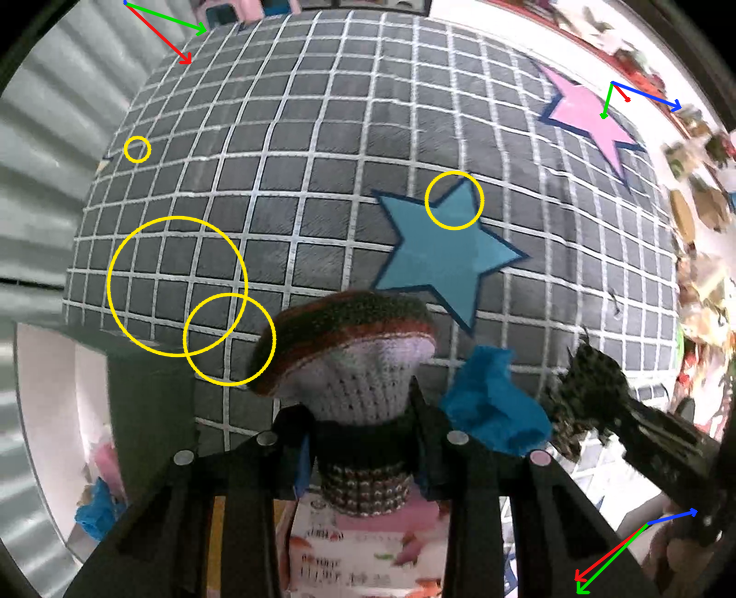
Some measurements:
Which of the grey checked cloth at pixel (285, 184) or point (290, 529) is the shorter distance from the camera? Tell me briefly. Closer: point (290, 529)
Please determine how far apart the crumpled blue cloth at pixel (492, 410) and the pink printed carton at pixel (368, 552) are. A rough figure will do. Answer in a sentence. I get 12 centimeters.
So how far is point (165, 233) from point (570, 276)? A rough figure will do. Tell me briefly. Roughly 35 centimeters.
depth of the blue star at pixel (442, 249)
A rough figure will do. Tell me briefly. Close to 20 centimeters.
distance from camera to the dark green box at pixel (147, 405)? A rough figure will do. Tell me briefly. Estimated at 13 centimeters.
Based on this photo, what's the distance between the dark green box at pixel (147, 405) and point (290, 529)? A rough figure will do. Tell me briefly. Approximately 12 centimeters.
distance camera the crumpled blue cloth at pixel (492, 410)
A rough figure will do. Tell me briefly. Around 15 centimeters.
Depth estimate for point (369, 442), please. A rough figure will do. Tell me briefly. Estimated at 8 centimeters.
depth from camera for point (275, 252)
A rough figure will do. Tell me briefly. Depth: 20 centimeters.
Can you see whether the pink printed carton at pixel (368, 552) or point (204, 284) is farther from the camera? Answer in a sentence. Point (204, 284) is the farther one.
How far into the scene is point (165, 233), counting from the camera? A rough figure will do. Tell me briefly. Close to 20 centimeters.
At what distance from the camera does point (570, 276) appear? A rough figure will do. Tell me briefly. Estimated at 19 centimeters.
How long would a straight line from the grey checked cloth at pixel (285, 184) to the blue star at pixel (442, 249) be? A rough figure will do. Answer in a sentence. They're about 13 centimeters apart.
